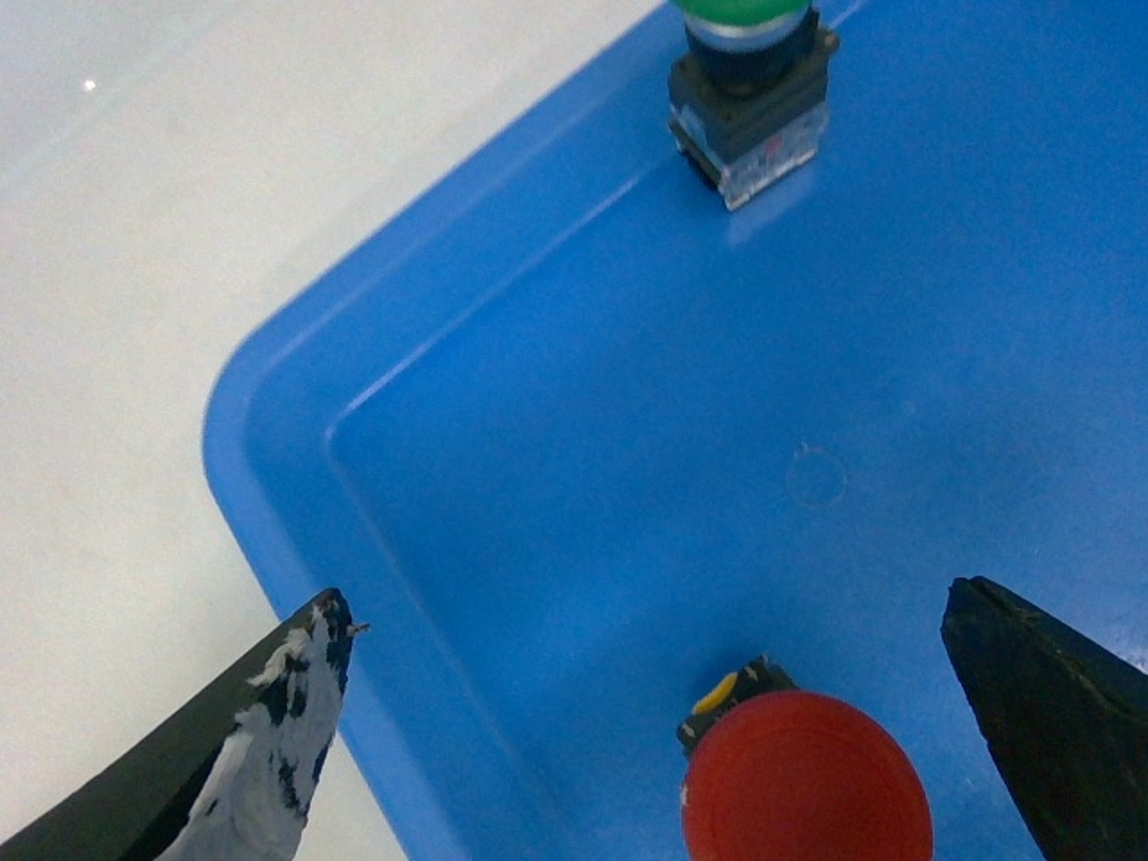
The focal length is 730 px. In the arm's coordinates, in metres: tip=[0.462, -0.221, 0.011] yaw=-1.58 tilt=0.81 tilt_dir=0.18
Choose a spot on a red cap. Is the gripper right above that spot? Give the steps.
Red cap: at (795, 779)
Going straight down, the gripper lands at: (701, 624)
Gap right in the image ≈ 0.017 m
Gap up in the image ≈ -0.025 m
Image right, in the arm's axes = (cos(yaw), sin(yaw)) = (cos(-1.58), sin(-1.58)) = (-0.009, -1.000)
Image up, in the arm's axes = (-sin(yaw), cos(yaw)) = (1.000, -0.009)
Move = gap right * image right + gap up * image up = 0.017 * (-0.009, -1.000) + (-0.025) * (1.000, -0.009) = (-0.025, -0.017) m
New position = tip + move = (0.462, -0.221) + (-0.025, -0.017) = (0.437, -0.238) m
Distance to move = sqrt((-0.025)^2 + (-0.017)^2) = 0.030 m
Lined up (within 0.02 m)? 0.030 >= 0.02, so no
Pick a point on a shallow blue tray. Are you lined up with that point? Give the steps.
Shallow blue tray: at (616, 438)
Going straight down, the gripper lands at: (701, 624)
Gap right in the image ≈ -0.021 m
Gap up in the image ≈ 0.052 m
Image right, in the arm's axes = (cos(yaw), sin(yaw)) = (cos(-1.58), sin(-1.58)) = (-0.009, -1.000)
Image up, in the arm's axes = (-sin(yaw), cos(yaw)) = (1.000, -0.009)
Move = gap right * image right + gap up * image up = -0.021 * (-0.009, -1.000) + 0.052 * (1.000, -0.009) = (0.052, 0.021) m
New position = tip + move = (0.462, -0.221) + (0.052, 0.021) = (0.514, -0.200) m
Distance to move = sqrt(0.052^2 + 0.021^2) = 0.056 m
Lined up (within 0.02 m)? 0.056 >= 0.02, so no
